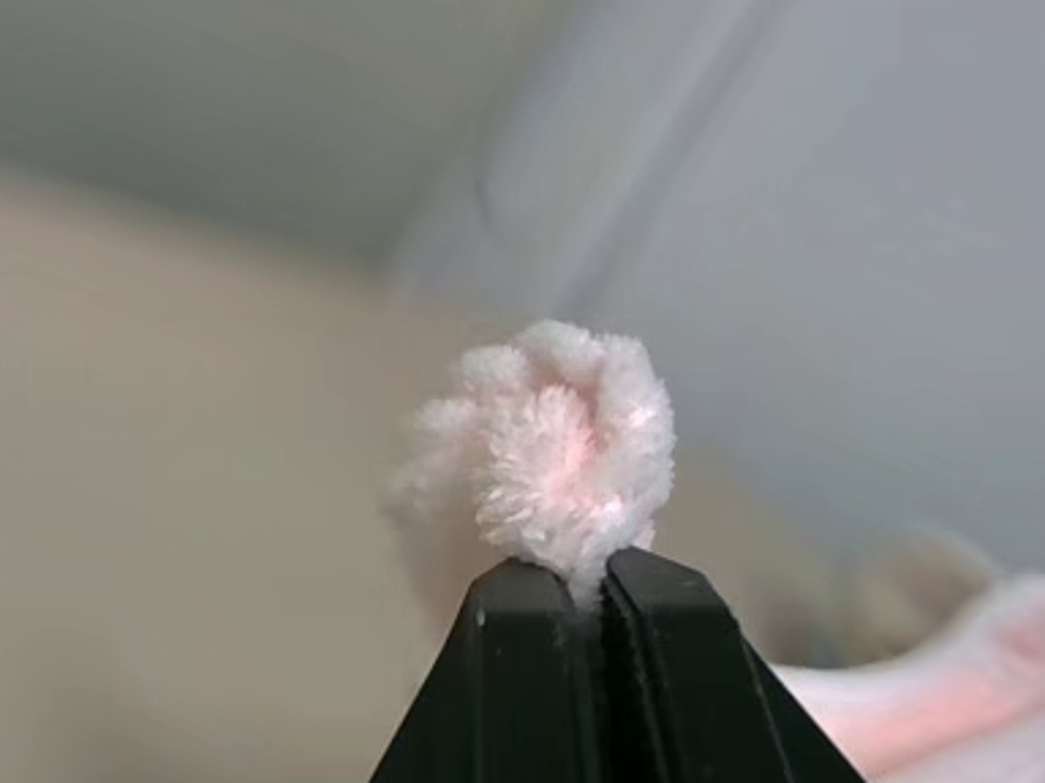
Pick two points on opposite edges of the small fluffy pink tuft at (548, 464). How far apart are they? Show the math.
True span ≈ 2.8 cm
Endpoints: (393, 480), (672, 453)
Span in pixels = √((672 − 393)² + (480 − 453)²) = 280 px
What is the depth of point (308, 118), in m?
0.858
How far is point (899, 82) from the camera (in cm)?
87.4
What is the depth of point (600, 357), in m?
0.106
